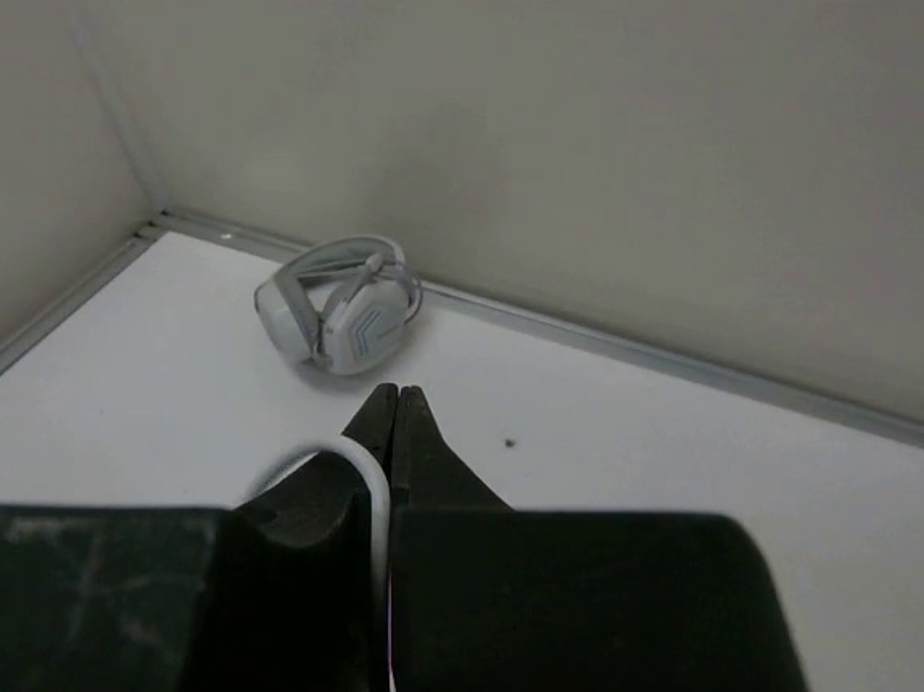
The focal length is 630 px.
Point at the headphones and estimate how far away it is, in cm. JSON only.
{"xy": [350, 335], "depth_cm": 63.5}
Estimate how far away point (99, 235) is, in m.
0.899
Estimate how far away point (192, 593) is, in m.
0.031
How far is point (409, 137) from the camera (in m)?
0.672
